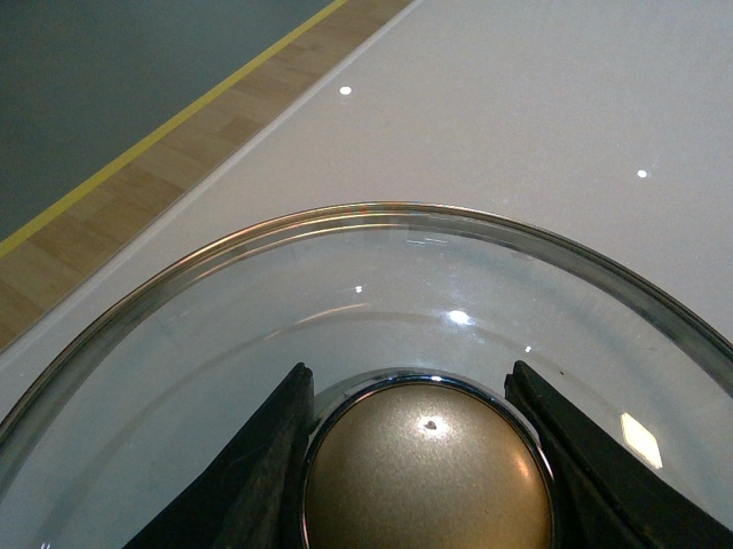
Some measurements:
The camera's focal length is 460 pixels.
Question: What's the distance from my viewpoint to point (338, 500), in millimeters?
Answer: 73 mm or so.

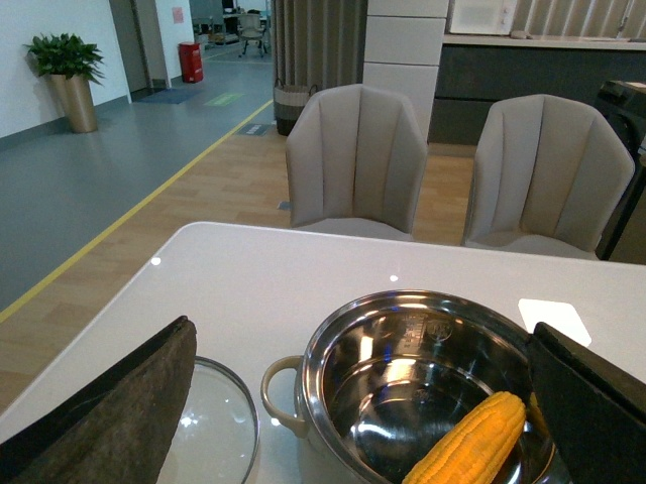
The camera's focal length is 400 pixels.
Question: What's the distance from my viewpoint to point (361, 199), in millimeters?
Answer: 1516 mm or so.

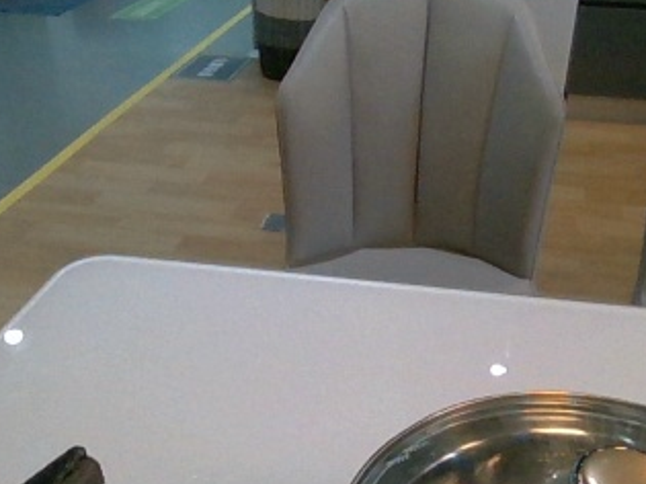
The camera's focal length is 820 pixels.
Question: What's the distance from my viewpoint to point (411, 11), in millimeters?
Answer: 1420 mm or so.

